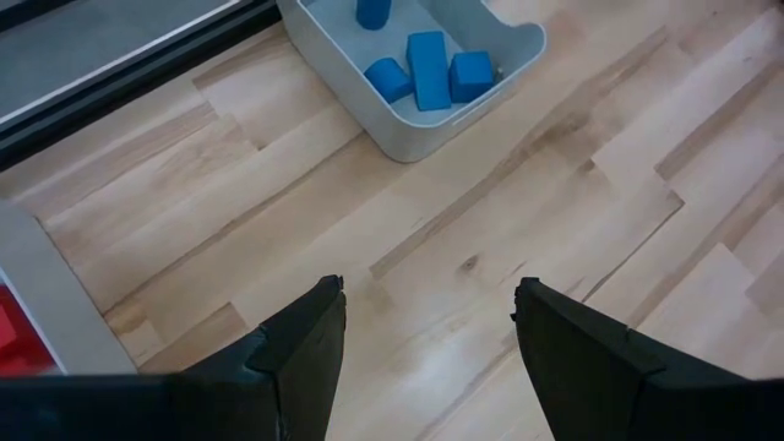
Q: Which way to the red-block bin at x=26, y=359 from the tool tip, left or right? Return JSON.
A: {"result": "left"}
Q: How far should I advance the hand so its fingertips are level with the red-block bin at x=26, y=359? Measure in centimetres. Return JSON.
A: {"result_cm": 10.6}
